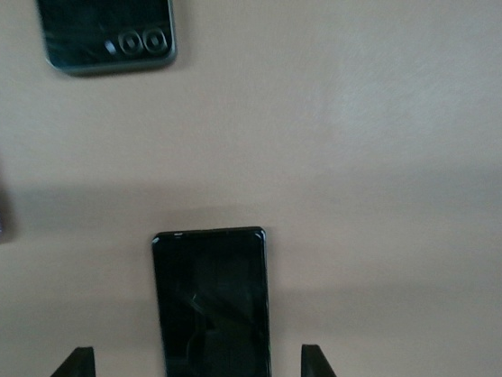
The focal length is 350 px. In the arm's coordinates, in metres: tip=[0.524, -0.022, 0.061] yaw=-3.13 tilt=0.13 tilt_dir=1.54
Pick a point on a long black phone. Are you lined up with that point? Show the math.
Long black phone: pixel (214, 329)
Going straight down, the gripper lands at: (206, 297)
Offset right in the image ≈ 0.004 m
Offset up in the image ≈ -0.023 m
Image right, in the arm's axes = (cos(yaw), sin(yaw)) = (cos(-3.13), sin(-3.13)) = (-1.000, -0.012)
Image up, in the arm's axes = (-sin(yaw), cos(yaw)) = (0.012, -1.000)
Move = offset right × image right + offset up × image up = 0.004 × (-1.000, -0.012) + (-0.023) × (0.012, -1.000) = (-0.004, 0.023) m
Target = tip + move = (0.524, -0.022) + (-0.004, 0.023) = (0.520, 0.001) m
Distance to move = √((-0.004)² + 0.023²) = 0.023 m
Lined up (within 0.02 m)? 0.023 ≥ 0.02, so no
